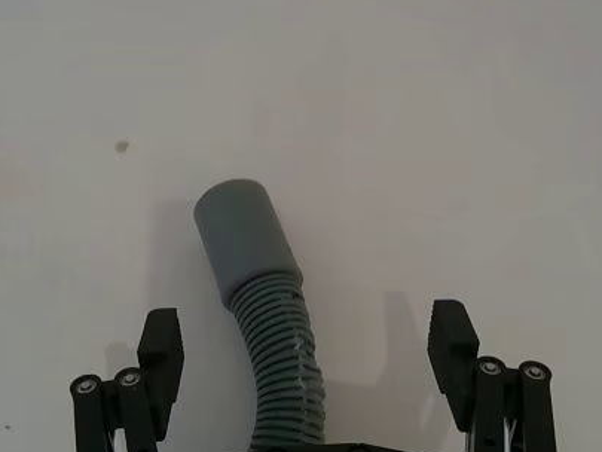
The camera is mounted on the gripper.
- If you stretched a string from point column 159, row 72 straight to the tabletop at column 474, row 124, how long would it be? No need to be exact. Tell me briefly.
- approx 0.14 m
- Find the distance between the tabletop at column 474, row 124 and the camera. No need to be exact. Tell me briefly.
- I'd estimate 0.26 m.
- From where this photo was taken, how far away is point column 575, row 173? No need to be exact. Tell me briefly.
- Somewhere near 0.24 m.
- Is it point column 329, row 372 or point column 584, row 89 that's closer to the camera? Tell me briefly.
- Pretty sure it's point column 329, row 372.
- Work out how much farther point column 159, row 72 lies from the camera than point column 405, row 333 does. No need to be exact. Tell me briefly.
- It's 0.07 m farther away.
